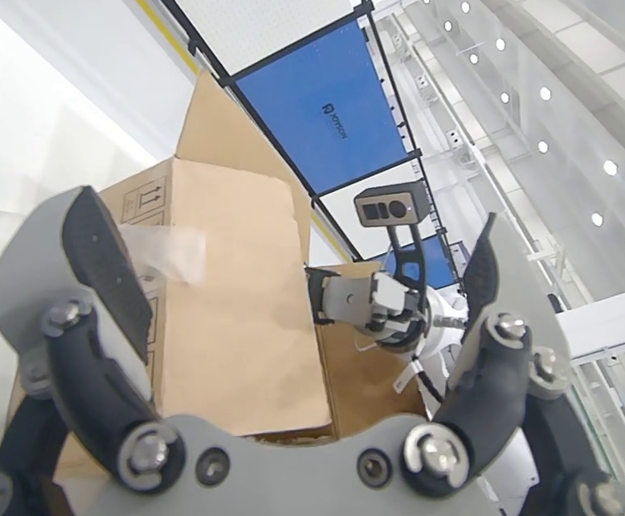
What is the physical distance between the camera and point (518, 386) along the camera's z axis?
79 millimetres

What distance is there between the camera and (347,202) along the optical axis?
3.732 m

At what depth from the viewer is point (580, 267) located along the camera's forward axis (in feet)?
19.567

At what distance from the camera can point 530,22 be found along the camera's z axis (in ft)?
16.568

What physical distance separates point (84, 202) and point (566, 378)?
0.386 feet

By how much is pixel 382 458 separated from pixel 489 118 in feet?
24.652

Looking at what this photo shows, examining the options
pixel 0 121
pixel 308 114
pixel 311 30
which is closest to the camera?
pixel 0 121

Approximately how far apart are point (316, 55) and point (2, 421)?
259.2 cm

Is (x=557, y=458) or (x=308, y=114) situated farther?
(x=308, y=114)

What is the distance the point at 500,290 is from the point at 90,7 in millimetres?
2028

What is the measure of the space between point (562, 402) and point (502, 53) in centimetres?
716.3

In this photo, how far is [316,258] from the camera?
337.1 cm

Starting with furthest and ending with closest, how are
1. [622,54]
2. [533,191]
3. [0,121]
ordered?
[533,191] → [622,54] → [0,121]

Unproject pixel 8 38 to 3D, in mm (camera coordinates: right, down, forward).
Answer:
(-343, -243, 369)

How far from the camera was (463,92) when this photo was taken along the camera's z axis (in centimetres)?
649.3

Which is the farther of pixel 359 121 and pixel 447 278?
pixel 447 278

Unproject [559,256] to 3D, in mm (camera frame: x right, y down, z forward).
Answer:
(3842, -18, 6130)

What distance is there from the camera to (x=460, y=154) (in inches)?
257.32

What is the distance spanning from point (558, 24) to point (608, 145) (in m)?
1.735

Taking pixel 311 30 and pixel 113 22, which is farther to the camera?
pixel 311 30

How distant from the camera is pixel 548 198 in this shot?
244.14 inches

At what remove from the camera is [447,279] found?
4.843 m

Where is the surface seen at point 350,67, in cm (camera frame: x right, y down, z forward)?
(27.2, -130.8, 250.5)
